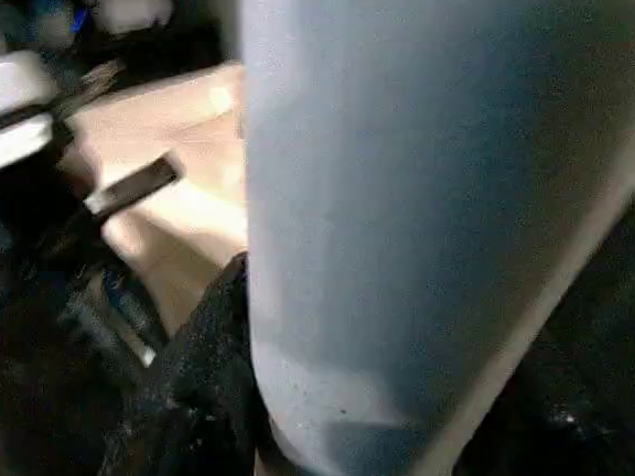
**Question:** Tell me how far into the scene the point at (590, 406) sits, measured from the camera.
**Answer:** I'd say 63 millimeters.

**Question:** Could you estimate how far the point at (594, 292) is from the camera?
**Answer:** Maybe 228 millimeters.

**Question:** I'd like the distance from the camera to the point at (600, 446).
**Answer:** Roughly 60 millimeters.

